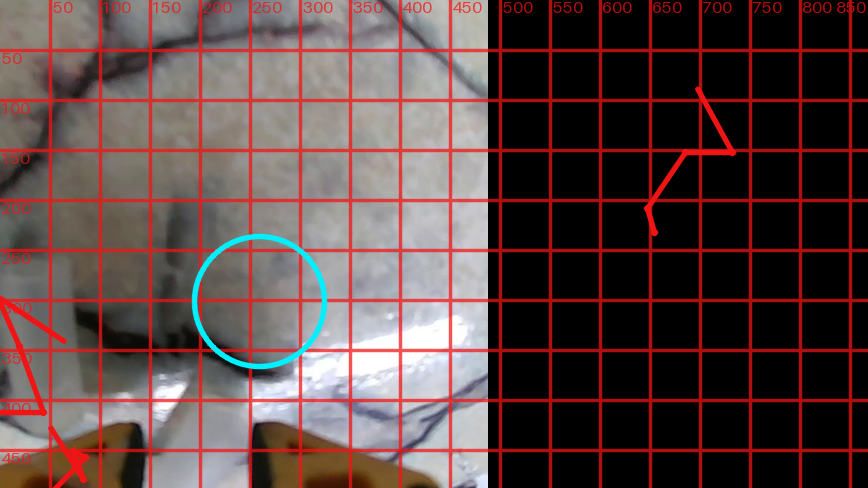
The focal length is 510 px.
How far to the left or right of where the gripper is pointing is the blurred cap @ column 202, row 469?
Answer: 0.7 cm right
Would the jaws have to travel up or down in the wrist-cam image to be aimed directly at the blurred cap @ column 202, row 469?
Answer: Down
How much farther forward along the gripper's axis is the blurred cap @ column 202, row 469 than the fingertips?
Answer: Around 0.6 cm
